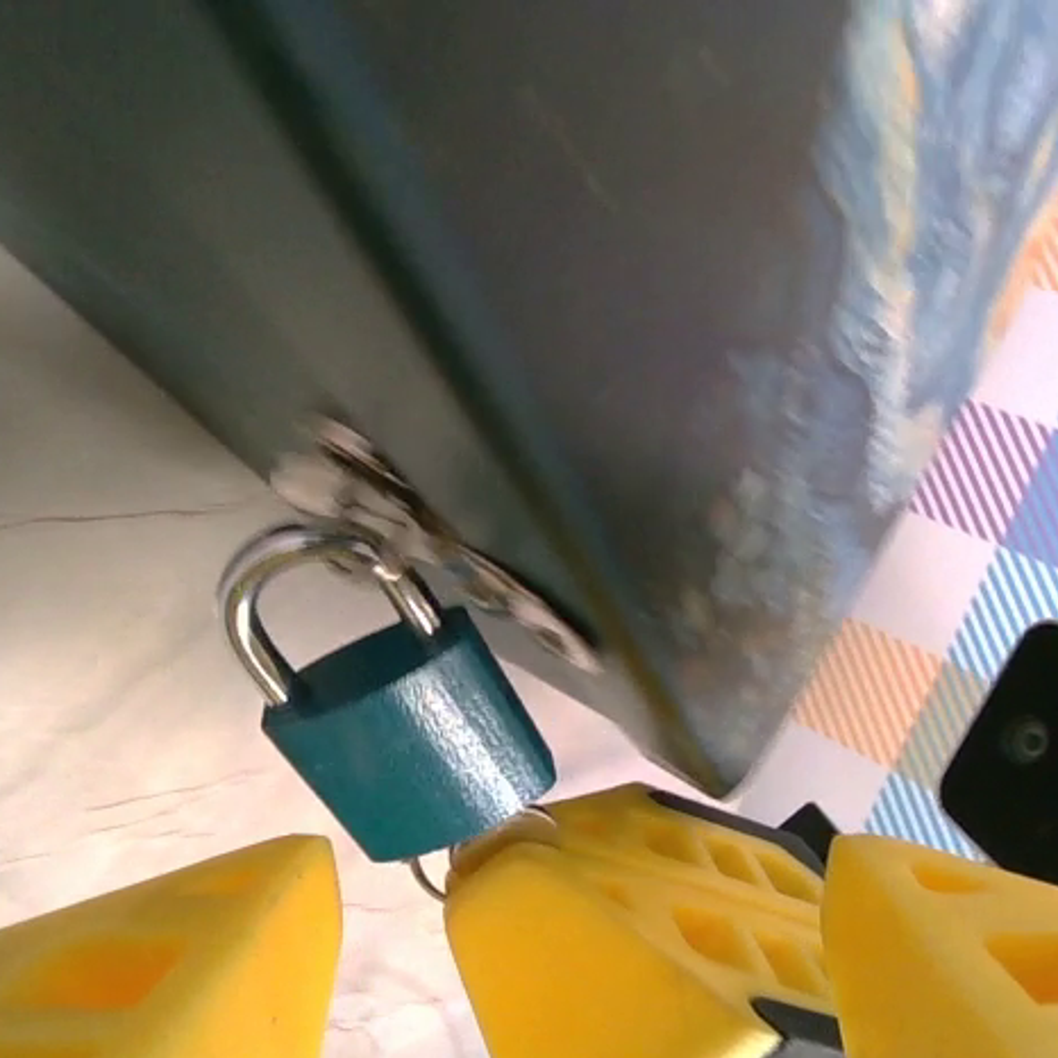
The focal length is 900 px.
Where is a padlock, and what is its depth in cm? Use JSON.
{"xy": [409, 732], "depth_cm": 9.2}
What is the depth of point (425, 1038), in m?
0.286
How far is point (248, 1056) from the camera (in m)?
0.069
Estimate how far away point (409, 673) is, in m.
0.091
